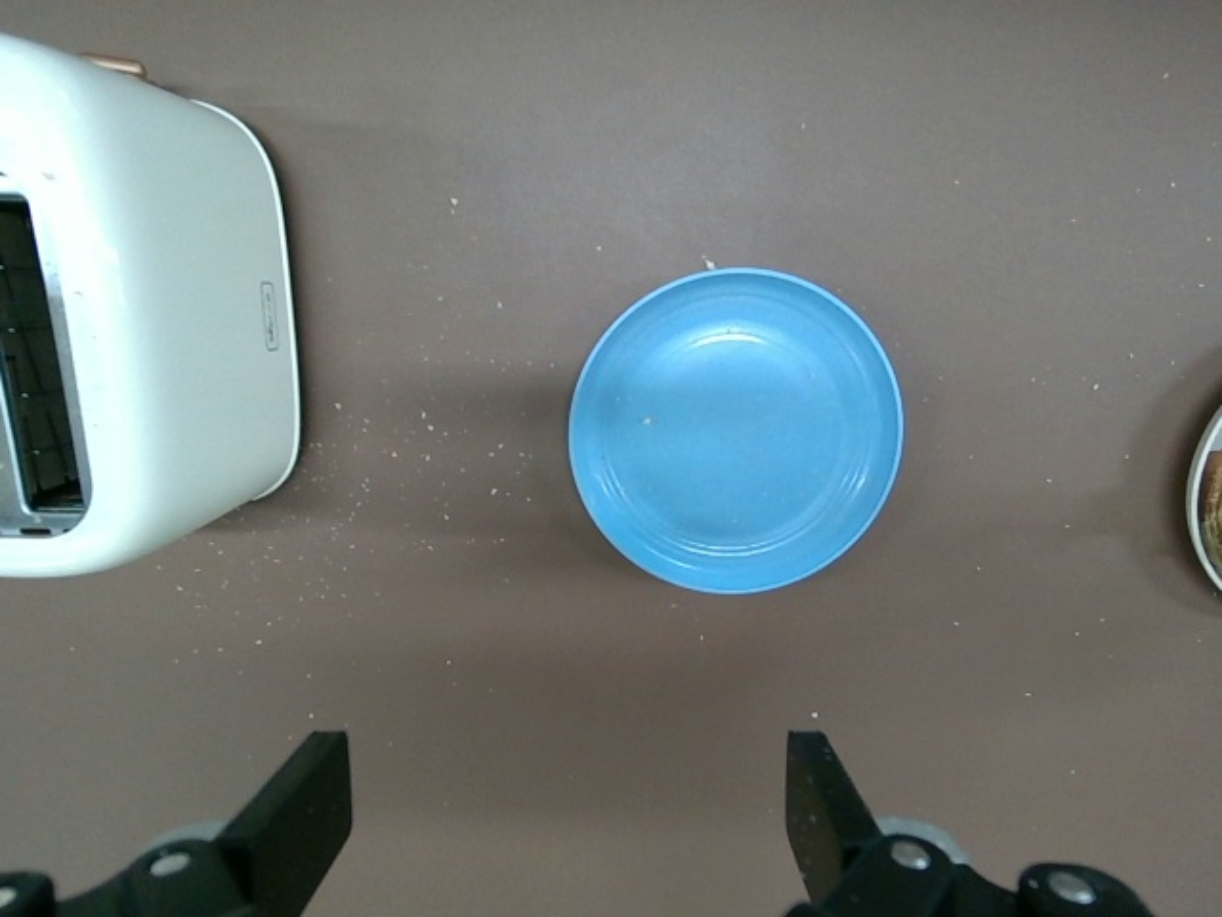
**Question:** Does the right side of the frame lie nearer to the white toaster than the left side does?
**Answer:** no

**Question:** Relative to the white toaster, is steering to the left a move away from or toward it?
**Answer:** toward

